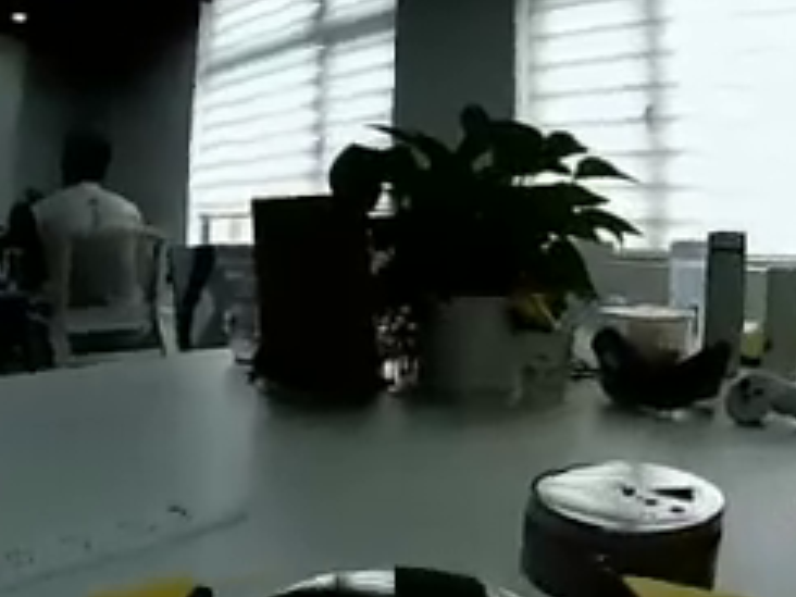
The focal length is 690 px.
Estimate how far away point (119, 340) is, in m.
2.432
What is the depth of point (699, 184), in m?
2.260
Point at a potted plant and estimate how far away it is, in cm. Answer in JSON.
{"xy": [477, 262], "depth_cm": 83.7}
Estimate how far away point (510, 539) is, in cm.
41.6
